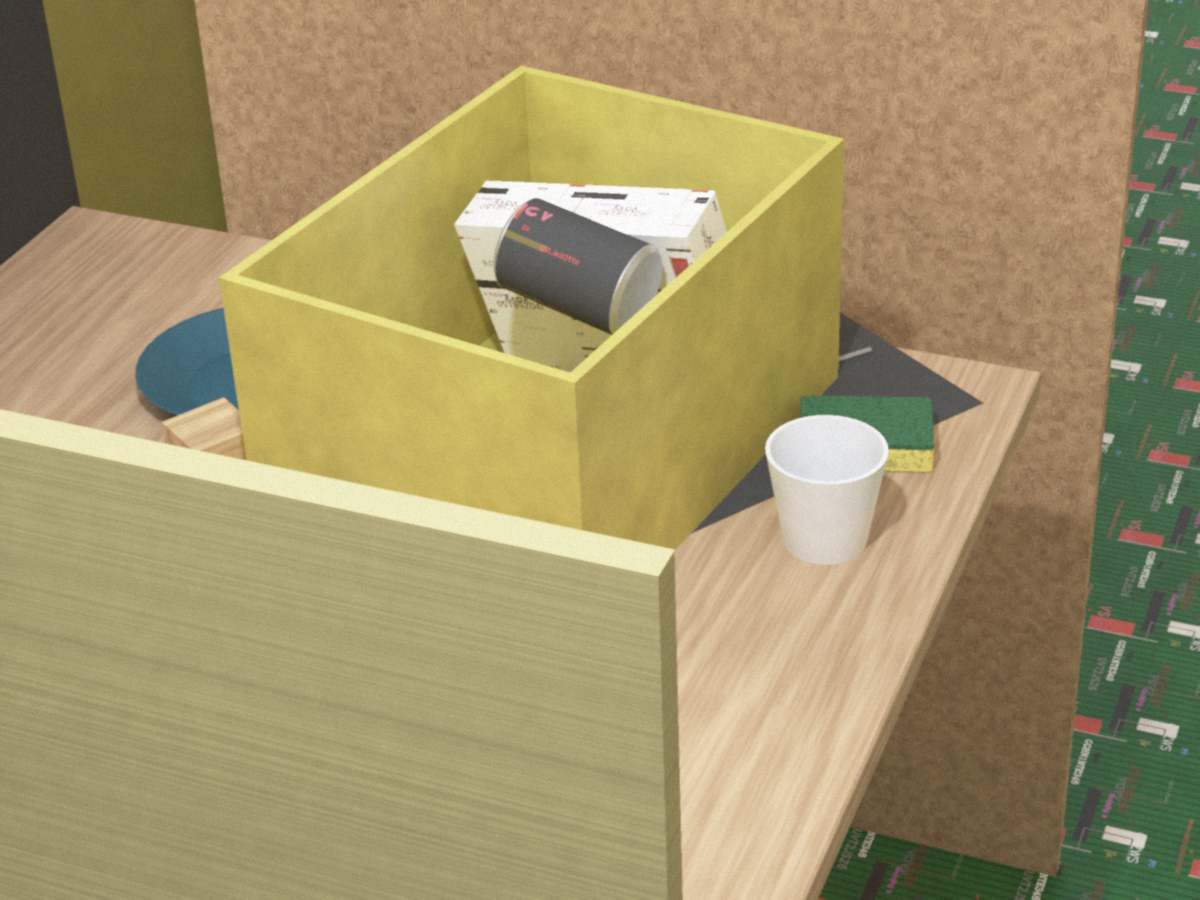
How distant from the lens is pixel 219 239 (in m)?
2.163

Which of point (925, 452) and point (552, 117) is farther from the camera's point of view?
point (552, 117)

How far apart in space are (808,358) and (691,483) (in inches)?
7.58

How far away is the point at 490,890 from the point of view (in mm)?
1143

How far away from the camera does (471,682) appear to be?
1068 mm

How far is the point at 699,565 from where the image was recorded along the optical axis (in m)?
1.717

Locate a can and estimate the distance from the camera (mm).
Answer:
(576, 265), 1708 mm

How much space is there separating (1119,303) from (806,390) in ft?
6.230

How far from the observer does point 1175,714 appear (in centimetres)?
283.3

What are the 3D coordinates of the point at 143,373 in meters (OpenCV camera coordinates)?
(-0.381, -0.064, 1.927)

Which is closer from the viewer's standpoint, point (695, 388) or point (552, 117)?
point (695, 388)

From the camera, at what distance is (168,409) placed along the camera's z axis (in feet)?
6.154

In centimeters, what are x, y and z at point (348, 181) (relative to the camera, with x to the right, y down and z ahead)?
(-26.8, -28.6, 245.8)

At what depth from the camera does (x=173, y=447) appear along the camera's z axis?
42.73 inches

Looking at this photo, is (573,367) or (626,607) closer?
(626,607)

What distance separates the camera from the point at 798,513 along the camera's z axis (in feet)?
5.527

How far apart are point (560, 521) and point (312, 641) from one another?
0.516m

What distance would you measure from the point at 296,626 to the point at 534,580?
13.9 centimetres
